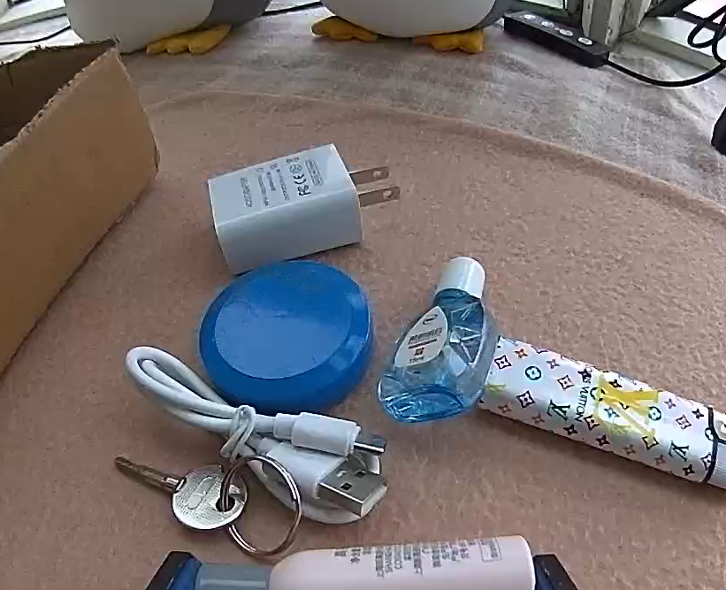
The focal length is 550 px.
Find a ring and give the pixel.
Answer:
(295, 528)

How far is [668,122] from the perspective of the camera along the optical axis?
246 millimetres

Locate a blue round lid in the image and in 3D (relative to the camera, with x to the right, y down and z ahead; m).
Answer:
[287,335], at (-0.020, 0.011, 0.147)

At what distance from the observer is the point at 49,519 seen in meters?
0.13

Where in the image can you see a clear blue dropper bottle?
(442, 353)

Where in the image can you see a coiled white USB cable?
(270, 437)

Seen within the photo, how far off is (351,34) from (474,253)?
0.20m

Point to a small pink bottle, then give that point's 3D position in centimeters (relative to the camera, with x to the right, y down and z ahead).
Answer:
[402,587], at (0.8, 5.6, 9.4)

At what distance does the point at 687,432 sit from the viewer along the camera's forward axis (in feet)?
0.40

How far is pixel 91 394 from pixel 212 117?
0.16 m

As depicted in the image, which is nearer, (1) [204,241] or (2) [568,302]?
(2) [568,302]

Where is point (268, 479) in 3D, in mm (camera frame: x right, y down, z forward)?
(-23, 45, 126)

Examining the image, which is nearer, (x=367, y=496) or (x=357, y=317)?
(x=367, y=496)

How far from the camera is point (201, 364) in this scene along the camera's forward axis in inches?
6.26

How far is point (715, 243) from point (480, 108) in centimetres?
12.3

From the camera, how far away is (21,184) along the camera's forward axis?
0.488 feet

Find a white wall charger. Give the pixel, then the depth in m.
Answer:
(283, 220), 0.171 m

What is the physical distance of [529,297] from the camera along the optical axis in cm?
16.8

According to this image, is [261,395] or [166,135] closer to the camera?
[261,395]

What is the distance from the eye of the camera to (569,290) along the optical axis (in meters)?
0.17

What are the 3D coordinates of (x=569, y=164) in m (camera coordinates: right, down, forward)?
(0.084, -0.058, 0.213)

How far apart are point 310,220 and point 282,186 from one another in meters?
0.02

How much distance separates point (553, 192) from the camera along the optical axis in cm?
20.2
